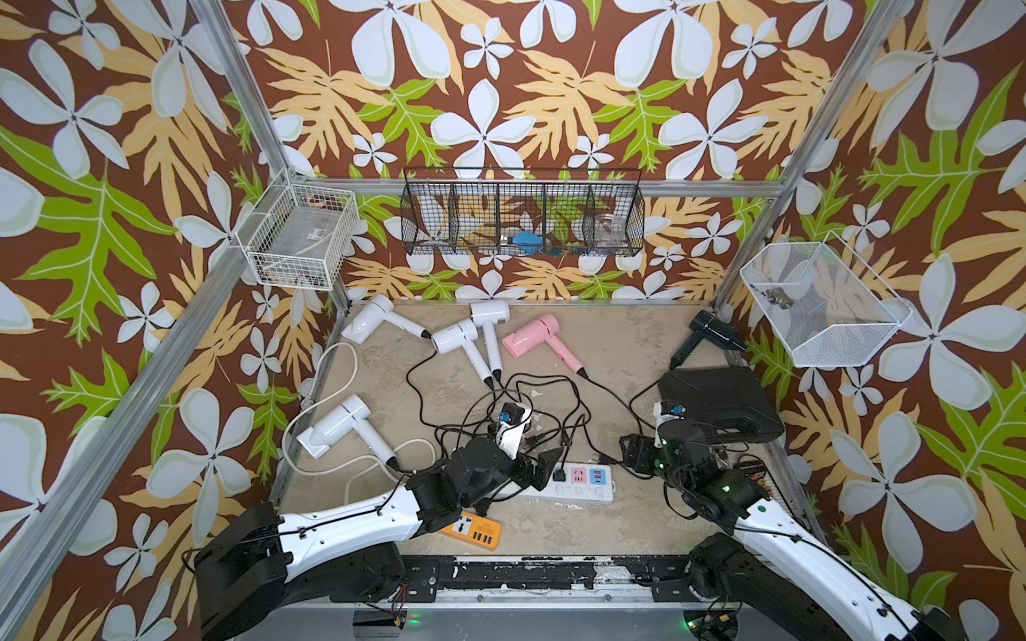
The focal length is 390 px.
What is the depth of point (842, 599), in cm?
44.9
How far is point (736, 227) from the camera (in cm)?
106.3
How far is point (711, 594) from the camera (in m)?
0.681
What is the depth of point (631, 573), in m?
0.769
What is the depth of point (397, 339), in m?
1.136
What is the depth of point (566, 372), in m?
1.068
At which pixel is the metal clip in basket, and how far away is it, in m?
(777, 295), 0.874 m
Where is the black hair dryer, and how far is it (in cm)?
(706, 323), 111.0 cm
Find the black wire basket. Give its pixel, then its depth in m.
(535, 212), 0.988 m
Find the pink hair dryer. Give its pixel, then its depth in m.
(542, 330), 1.094 m
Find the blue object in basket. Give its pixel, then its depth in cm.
(530, 242), 95.7 cm
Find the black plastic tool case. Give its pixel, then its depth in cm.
(723, 405), 94.2 cm
